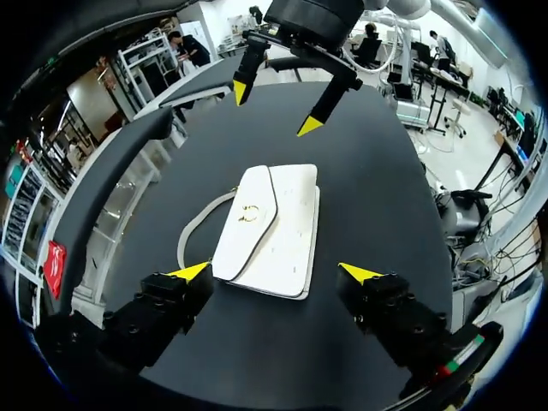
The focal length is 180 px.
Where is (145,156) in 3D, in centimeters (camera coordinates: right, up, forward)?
(-123.2, 45.7, 137.5)

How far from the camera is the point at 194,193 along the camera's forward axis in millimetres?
388

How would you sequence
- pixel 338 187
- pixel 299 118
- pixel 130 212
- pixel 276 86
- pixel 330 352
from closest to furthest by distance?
pixel 330 352 → pixel 338 187 → pixel 299 118 → pixel 276 86 → pixel 130 212

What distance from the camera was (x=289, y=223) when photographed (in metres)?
0.239

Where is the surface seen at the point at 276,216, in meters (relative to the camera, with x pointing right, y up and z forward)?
(0.003, -0.017, 0.247)

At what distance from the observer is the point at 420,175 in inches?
11.87

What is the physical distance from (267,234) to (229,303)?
127 millimetres

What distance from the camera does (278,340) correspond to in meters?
0.200

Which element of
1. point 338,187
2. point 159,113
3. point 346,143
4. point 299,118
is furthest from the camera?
point 159,113

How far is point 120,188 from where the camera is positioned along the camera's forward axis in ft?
5.259

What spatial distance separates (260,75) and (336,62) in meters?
4.215

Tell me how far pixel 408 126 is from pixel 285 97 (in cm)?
180.7

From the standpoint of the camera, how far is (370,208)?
11.38 inches

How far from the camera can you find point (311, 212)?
0.240 metres

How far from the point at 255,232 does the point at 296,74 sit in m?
1.614

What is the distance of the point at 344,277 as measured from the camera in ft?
0.299

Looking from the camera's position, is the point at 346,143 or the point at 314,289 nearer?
the point at 314,289

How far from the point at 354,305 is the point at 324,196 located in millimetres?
260

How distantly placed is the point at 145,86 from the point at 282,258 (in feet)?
11.011

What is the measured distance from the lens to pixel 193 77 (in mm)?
1488

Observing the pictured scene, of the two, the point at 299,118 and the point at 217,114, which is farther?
the point at 217,114

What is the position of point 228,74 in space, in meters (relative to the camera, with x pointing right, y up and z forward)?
(-0.341, 0.967, 1.077)

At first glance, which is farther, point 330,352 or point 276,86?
point 276,86
